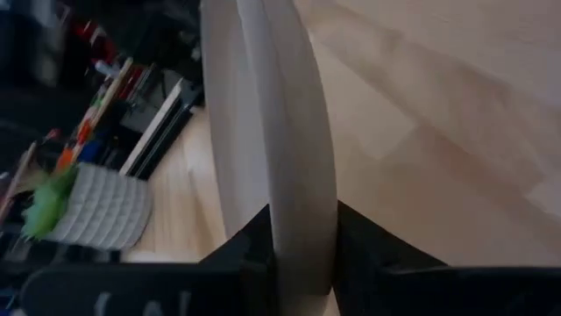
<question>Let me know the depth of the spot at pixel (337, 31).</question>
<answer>I'd estimate 31.7 centimetres.</answer>
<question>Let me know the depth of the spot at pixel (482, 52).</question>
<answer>I'd estimate 19.6 centimetres.</answer>
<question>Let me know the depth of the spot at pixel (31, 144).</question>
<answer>I'd estimate 305.9 centimetres.</answer>
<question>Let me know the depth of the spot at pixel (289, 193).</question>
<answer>I'd estimate 6.7 centimetres.</answer>
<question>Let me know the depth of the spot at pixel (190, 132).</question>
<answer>I'd estimate 51.0 centimetres.</answer>
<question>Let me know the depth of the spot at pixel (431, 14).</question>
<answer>I'd estimate 23.7 centimetres.</answer>
